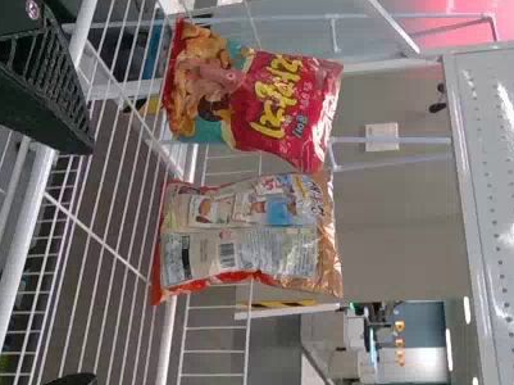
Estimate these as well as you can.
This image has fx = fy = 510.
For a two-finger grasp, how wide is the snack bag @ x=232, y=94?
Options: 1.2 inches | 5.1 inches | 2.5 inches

5.1 inches

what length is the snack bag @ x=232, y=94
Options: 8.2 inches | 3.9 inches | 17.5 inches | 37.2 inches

8.2 inches

